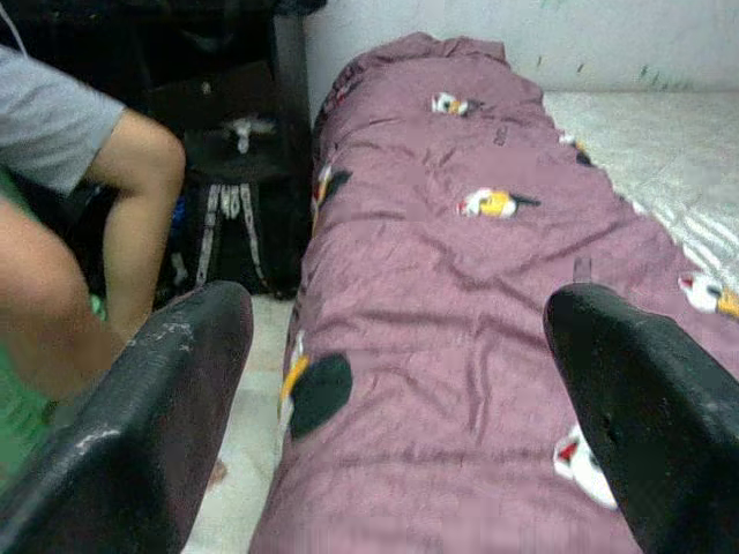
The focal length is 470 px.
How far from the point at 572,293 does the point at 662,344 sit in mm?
26

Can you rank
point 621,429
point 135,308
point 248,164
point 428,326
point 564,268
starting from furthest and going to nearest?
1. point 248,164
2. point 135,308
3. point 564,268
4. point 428,326
5. point 621,429

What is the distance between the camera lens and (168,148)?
2.825 feet

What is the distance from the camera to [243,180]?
106.1cm

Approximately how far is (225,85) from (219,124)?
0.293 ft

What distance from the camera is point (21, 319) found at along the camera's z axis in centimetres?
52.5

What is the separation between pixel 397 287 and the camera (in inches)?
22.21

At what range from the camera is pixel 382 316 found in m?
0.523

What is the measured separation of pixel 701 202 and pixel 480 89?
57.3 centimetres

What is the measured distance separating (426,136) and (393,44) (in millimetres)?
450

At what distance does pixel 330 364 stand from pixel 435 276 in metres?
0.178

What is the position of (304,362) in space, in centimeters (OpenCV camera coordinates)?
(-7.4, 9.9, 52.6)

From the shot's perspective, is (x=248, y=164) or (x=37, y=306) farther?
(x=248, y=164)

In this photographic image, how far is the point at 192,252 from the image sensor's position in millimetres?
1086

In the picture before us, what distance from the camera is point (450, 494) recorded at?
35.1 centimetres

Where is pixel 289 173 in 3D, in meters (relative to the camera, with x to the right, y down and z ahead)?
(-0.190, -0.236, 1.095)

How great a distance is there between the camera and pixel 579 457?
0.373 metres

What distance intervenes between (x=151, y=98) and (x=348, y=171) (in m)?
0.501

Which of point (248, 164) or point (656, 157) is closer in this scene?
point (656, 157)

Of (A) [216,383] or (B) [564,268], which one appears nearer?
(A) [216,383]

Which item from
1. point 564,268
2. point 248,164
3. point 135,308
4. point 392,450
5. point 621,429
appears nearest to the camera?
point 621,429

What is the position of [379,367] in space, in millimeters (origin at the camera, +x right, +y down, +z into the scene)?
(8, 92, 464)

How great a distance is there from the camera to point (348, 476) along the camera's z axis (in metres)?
0.376
